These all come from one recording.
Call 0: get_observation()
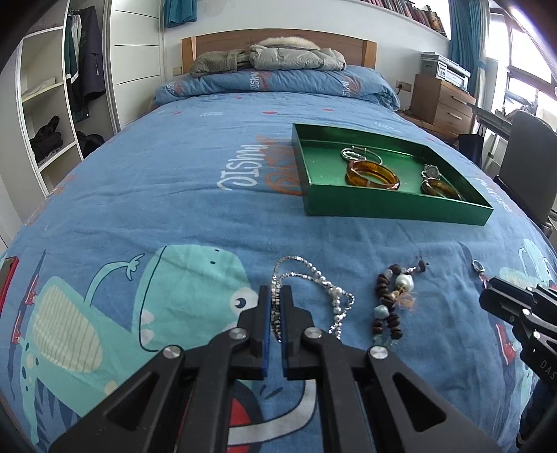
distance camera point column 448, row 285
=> 147 millimetres
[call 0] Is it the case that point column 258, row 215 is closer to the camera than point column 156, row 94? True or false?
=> true
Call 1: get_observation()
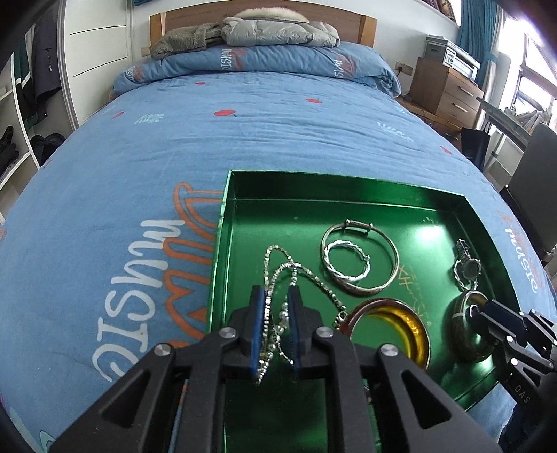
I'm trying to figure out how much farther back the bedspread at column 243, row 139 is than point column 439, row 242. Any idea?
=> 100 millimetres
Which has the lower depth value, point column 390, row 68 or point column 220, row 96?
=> point column 220, row 96
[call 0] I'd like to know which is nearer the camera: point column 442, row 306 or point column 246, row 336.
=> point column 246, row 336
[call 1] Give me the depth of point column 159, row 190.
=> 210 millimetres
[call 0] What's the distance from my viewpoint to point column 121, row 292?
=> 146 millimetres
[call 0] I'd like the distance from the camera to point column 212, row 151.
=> 329 millimetres
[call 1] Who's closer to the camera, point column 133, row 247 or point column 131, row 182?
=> point column 133, row 247
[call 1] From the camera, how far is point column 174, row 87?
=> 581 millimetres
